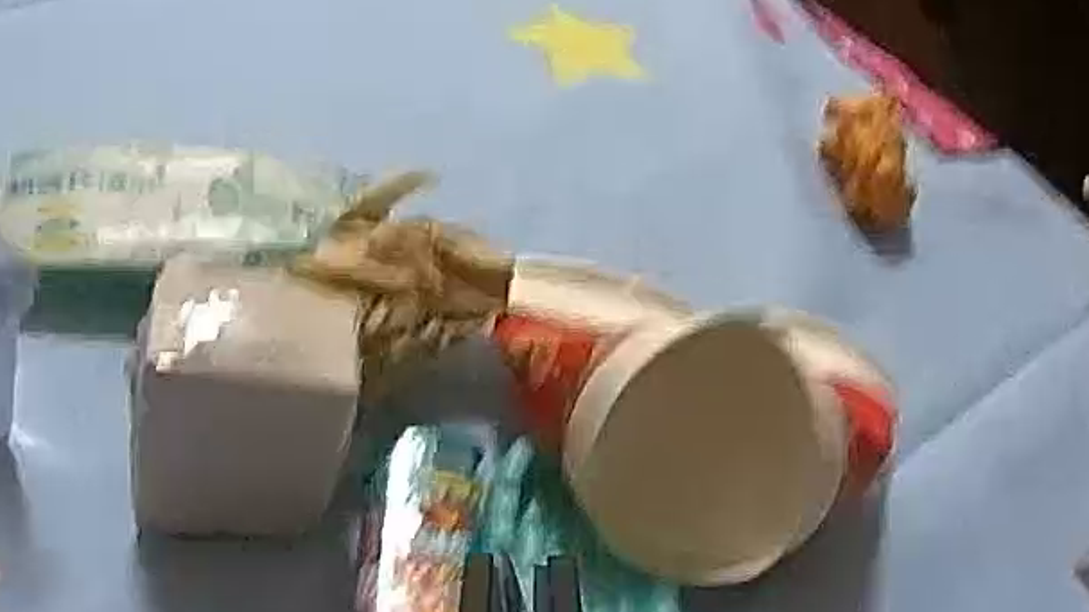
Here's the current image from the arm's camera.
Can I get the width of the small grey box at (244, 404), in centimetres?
3.8 centimetres.

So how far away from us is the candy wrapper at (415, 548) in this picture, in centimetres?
19.9 centimetres.

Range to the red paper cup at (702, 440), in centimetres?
19.9 centimetres.

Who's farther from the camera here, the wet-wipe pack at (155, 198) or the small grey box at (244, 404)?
The wet-wipe pack.

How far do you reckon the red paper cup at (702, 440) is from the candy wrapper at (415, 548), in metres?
0.056 metres.

